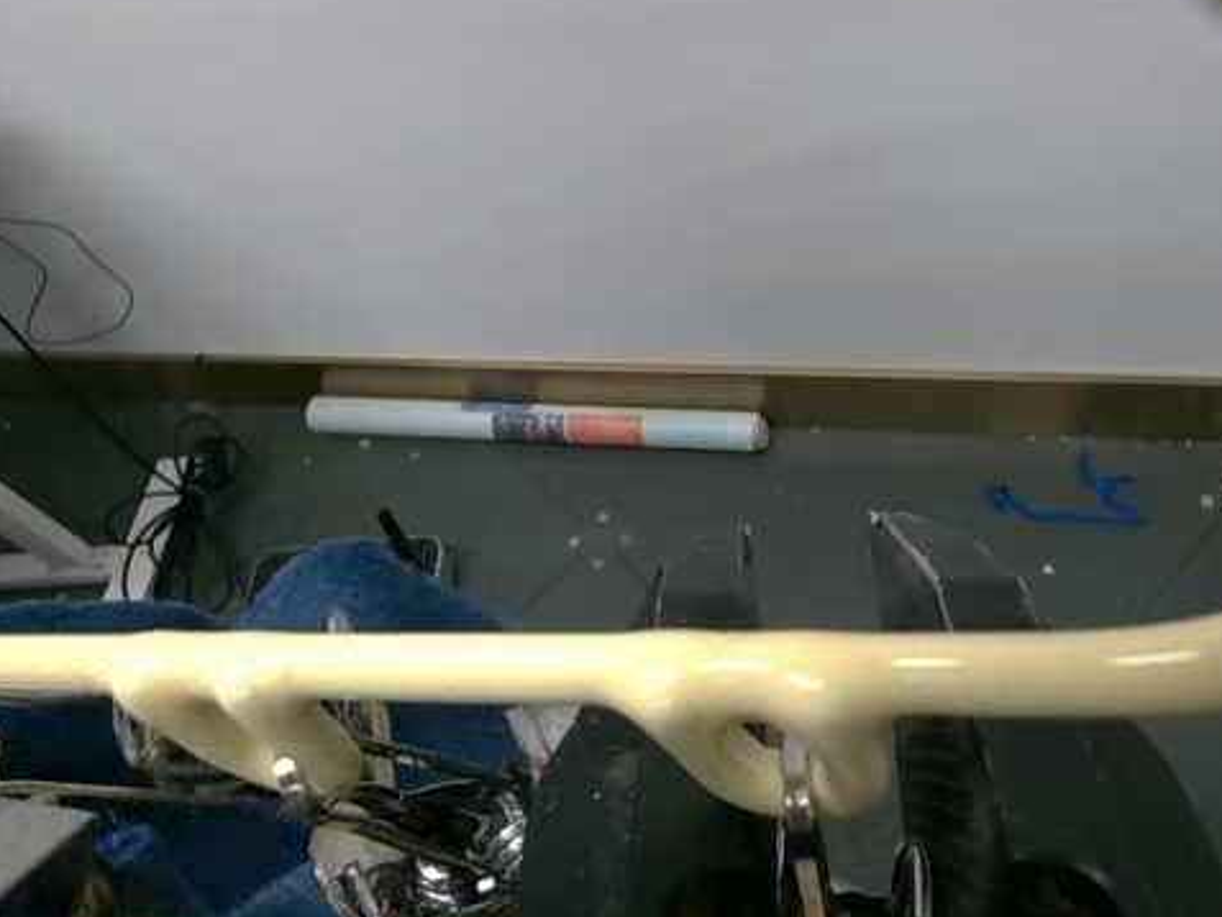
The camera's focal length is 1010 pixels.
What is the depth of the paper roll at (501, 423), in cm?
132.8
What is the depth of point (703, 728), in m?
0.063
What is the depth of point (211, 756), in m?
0.079
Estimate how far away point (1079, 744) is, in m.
0.067
